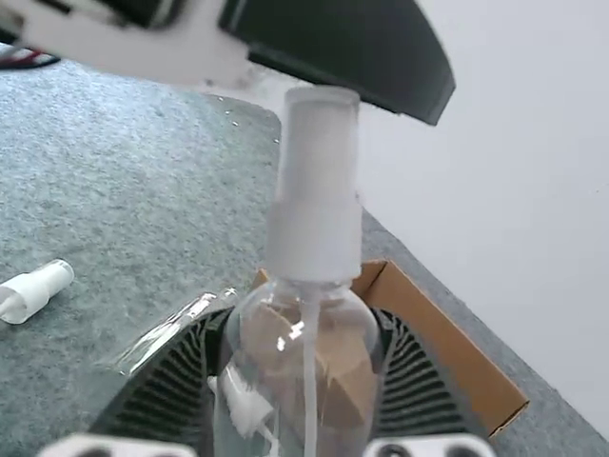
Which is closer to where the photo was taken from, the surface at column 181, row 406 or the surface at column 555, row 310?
Closer: the surface at column 181, row 406
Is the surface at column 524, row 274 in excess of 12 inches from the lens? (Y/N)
Y
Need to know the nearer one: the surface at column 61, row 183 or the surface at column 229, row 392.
The surface at column 229, row 392 is nearer the lens.
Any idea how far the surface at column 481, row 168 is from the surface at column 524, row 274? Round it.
About 5 inches apart.
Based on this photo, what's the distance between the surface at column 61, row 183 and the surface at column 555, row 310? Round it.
19 inches or so.
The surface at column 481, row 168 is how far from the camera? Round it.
Maybe 20 inches.
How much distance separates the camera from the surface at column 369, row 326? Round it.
That's 4 inches.
